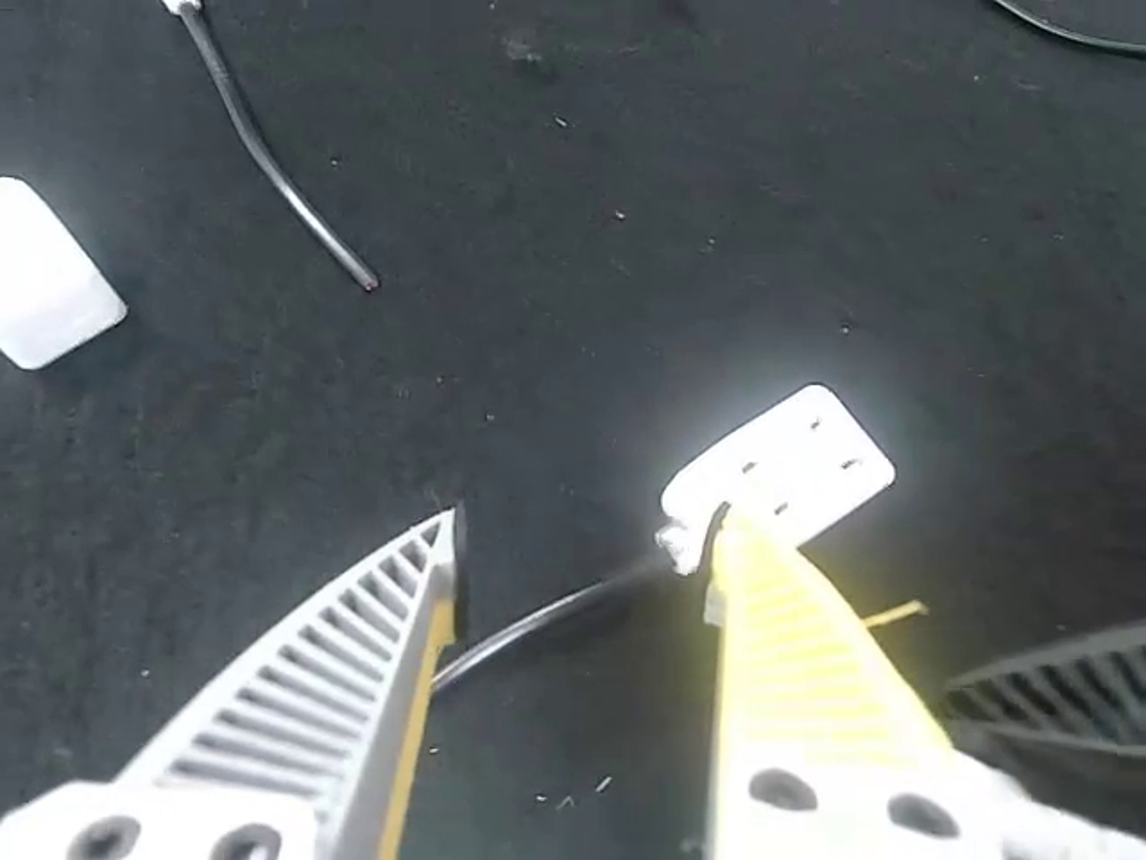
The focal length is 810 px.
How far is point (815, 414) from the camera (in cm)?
19.4
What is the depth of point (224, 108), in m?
0.262
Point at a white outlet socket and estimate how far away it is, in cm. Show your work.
Pixel: (781, 470)
Edge pixels: (729, 433), (802, 543)
Size in the image = √((802 − 729)² + (543 − 433)²) = 132 px
Actual size ≈ 3.0 cm
Depth = focal length × actual size ÷ size in the image = 810 × 3.0 ÷ 132 = 18.4 cm
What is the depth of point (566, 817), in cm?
17.6
